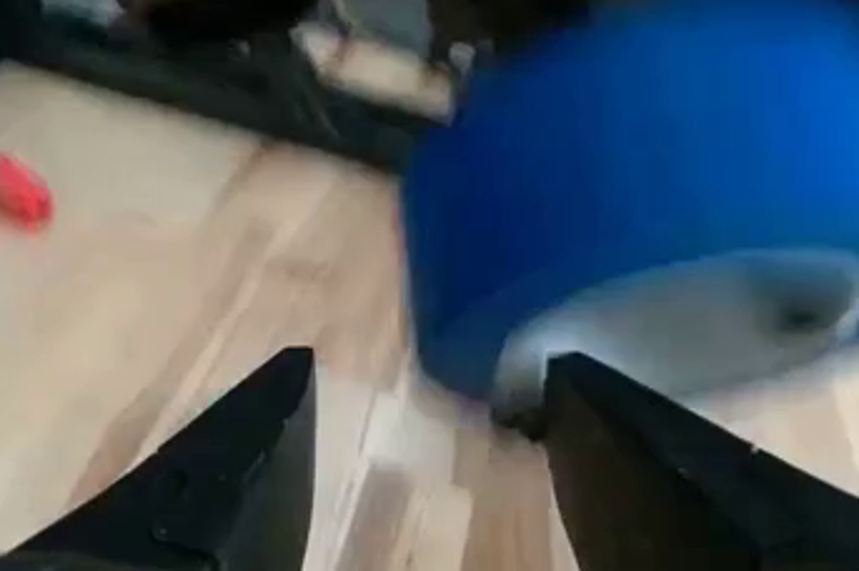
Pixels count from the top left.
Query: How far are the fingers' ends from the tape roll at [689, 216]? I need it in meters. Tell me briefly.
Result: The gap from the gripper tips to the tape roll at [689, 216] is around 0.038 m.
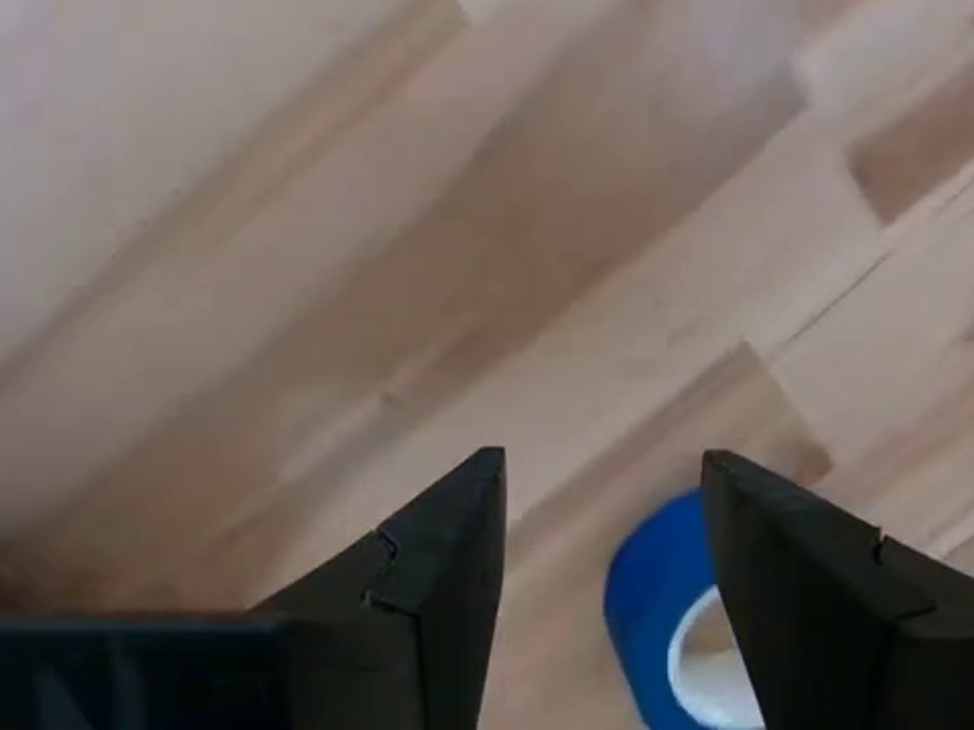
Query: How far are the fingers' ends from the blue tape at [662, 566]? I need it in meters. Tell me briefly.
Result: The gap from the gripper tips to the blue tape at [662, 566] is around 0.057 m.
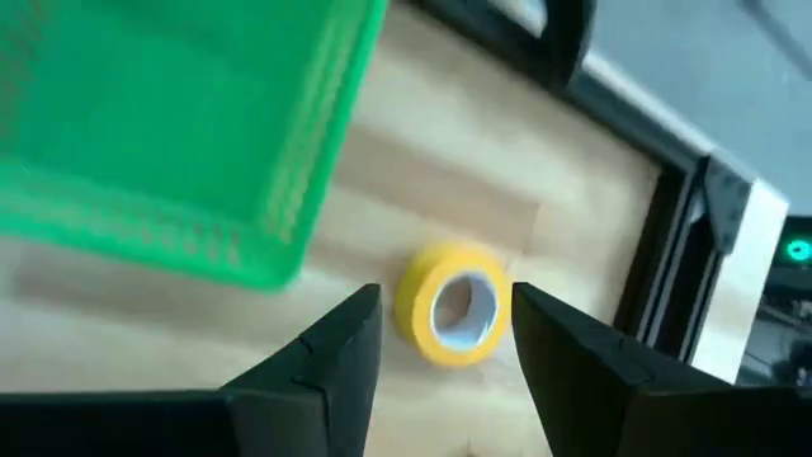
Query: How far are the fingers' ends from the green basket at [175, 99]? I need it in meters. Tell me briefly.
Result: The gap from the gripper tips to the green basket at [175, 99] is around 0.142 m.
